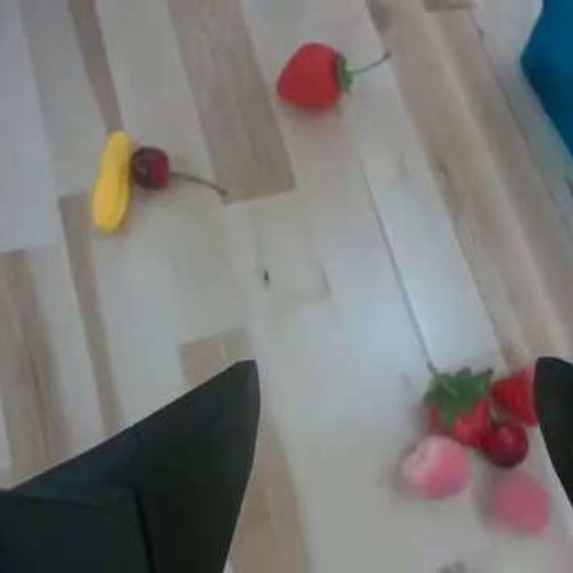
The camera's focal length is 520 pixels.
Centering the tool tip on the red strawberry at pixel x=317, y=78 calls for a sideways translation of 0.030m to the left.
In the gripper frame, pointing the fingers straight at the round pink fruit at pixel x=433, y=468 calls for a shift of 0.031m to the right and 0.116m down.
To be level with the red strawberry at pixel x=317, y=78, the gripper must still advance 0.237m.
